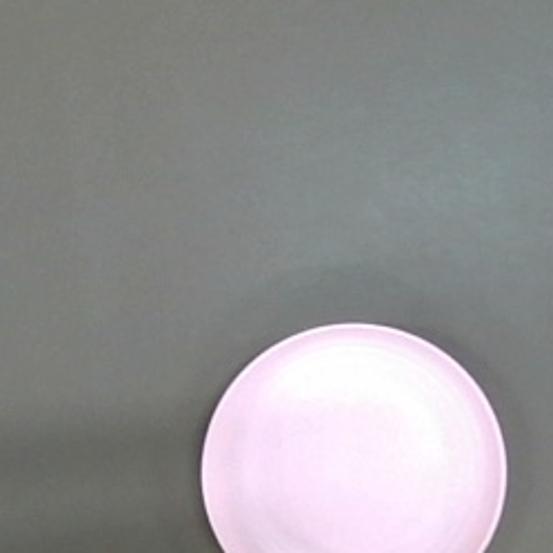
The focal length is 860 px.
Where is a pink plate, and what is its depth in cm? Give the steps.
Position in the image: (356, 456)
Edge pixels: (203, 473), (505, 473)
Span in pixels = 505 − 203 = 302 px
Real span ≈ 19.7 cm
Distance from the camera = focal length × real span / span in pixels = 860 × 19.7 / 302 = 56.1 cm
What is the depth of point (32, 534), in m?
0.595
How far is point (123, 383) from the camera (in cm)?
58.3
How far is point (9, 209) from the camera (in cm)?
57.5
